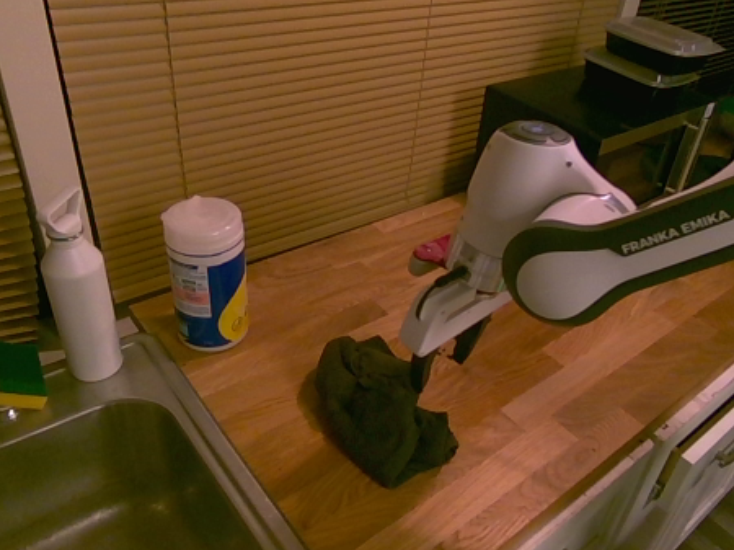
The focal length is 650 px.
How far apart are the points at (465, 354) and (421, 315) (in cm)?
19.0
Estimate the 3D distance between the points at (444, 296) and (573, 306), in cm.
16.2
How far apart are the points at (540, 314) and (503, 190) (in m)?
0.133
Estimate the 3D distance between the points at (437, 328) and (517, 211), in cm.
15.3
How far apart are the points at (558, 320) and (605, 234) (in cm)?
8.9
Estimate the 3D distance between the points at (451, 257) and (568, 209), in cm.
15.5
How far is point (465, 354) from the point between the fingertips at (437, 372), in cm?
4.5
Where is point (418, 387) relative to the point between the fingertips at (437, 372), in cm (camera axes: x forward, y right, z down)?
-3.9, -2.7, 1.1
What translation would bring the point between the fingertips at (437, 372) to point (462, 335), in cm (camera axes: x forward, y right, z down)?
0.7, 3.2, -4.7
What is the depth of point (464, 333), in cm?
84.2
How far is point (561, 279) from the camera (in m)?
0.551
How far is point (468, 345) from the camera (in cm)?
84.2
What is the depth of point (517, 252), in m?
0.578
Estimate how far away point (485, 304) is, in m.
0.763
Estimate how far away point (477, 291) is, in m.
0.721
